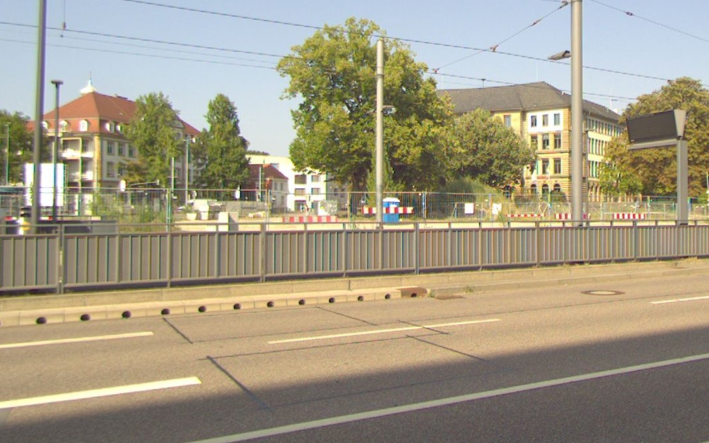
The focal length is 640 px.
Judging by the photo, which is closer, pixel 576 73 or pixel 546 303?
pixel 546 303

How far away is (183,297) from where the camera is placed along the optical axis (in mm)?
10300

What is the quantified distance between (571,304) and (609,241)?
5.65 m

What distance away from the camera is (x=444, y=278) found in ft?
38.6

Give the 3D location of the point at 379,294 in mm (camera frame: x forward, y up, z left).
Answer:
(10962, -1183, -452)

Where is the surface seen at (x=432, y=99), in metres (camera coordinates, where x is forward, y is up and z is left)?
(74.53, 13.81, -9.30)

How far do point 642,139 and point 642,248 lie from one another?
125 inches

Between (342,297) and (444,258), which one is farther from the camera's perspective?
(444,258)

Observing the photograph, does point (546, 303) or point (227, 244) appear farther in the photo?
point (227, 244)

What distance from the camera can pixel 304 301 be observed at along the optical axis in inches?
411

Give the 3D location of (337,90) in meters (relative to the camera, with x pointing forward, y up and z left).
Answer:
(69.04, 13.49, 1.65)

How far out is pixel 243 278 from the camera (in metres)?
10.7

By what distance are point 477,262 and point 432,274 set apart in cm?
114

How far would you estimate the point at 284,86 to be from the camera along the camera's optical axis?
2729 inches

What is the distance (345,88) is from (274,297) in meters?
59.7

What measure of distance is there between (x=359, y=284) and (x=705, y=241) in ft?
31.4

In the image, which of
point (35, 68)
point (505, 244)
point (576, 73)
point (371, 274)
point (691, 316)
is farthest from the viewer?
point (576, 73)

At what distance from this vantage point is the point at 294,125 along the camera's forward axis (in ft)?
243

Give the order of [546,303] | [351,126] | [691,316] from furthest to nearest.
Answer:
1. [351,126]
2. [546,303]
3. [691,316]

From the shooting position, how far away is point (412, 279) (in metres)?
11.6

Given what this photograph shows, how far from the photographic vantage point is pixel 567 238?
13.4 m

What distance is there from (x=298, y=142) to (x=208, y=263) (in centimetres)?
5924

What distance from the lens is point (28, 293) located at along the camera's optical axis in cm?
955
